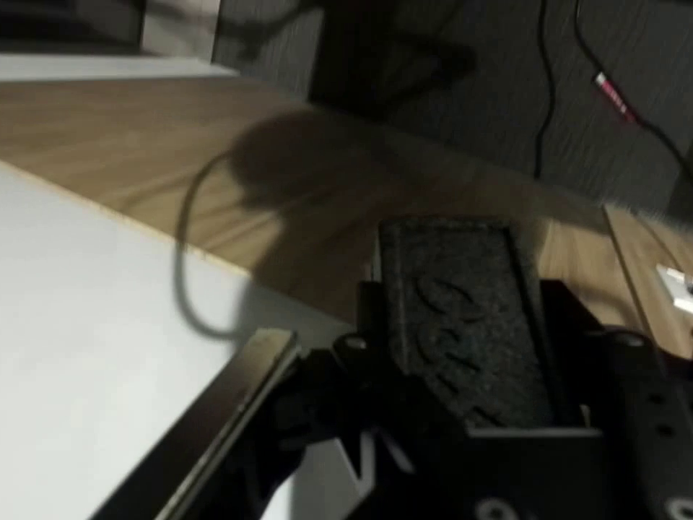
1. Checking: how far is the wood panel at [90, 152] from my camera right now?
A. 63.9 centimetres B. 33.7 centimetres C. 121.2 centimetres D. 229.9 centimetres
A.
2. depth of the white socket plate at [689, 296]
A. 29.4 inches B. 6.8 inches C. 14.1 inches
A.
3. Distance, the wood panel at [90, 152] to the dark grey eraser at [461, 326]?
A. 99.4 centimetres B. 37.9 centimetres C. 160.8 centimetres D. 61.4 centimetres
D.
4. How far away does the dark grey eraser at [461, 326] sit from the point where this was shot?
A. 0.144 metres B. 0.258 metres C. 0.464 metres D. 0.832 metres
A.
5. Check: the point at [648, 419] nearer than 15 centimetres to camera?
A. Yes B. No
A.
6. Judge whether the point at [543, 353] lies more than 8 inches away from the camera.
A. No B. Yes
A.
